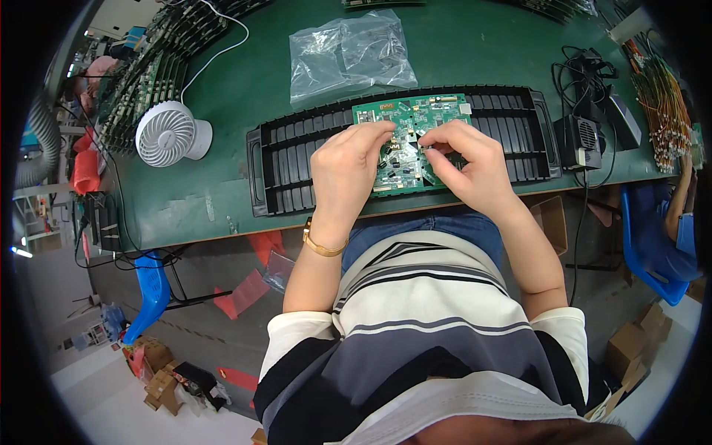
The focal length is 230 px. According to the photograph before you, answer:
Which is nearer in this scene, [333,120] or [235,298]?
[333,120]

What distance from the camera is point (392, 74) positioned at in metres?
0.270

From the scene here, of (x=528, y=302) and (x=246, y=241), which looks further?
(x=246, y=241)

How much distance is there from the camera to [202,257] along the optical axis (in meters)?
1.259

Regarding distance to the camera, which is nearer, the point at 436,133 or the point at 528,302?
the point at 436,133

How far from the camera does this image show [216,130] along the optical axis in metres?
0.335

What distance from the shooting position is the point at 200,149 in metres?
0.321

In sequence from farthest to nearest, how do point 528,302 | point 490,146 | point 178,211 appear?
point 178,211
point 528,302
point 490,146

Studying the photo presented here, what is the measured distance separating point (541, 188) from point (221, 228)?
20.57 inches

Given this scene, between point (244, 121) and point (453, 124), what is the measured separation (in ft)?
1.065

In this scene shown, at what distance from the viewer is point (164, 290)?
78.9cm

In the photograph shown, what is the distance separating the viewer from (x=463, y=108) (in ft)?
0.775

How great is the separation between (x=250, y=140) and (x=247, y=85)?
118 mm

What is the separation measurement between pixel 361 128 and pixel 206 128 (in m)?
0.317

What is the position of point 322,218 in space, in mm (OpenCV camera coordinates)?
(-43, -3, 232)

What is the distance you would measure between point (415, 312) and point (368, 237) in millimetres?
225

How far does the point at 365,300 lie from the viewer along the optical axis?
27.5cm

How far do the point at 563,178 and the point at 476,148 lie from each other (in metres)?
0.232

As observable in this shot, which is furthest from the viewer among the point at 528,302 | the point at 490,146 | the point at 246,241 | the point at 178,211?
the point at 246,241

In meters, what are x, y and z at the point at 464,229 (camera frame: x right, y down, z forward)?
(0.194, 0.018, 0.415)

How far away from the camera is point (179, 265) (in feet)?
4.253

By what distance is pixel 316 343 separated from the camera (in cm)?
22.9

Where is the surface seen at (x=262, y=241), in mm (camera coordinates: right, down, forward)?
(-547, 112, 1133)
